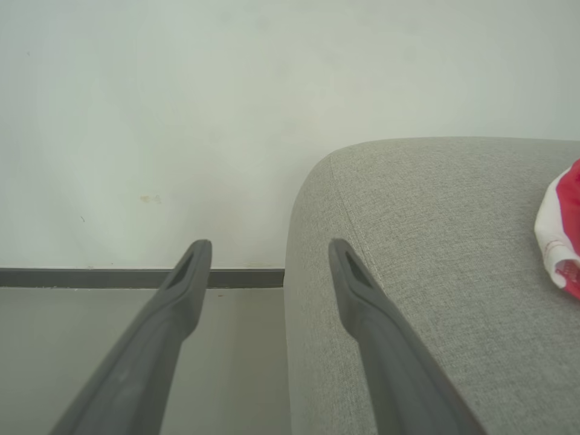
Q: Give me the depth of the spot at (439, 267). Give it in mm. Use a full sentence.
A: The spot at (439, 267) appears at a camera distance of 172 mm.
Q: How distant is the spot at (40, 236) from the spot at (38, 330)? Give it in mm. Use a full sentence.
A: The Euclidean distance from the spot at (38, 330) to the spot at (40, 236) measures 178 mm.
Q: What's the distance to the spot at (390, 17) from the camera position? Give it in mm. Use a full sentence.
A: From where the picture was taken, the spot at (390, 17) is about 371 mm away.
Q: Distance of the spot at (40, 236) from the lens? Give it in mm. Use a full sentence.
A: The picture puts the spot at (40, 236) at a depth of 529 mm.
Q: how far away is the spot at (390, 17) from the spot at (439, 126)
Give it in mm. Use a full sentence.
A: The spot at (439, 126) and the spot at (390, 17) are 161 mm apart.
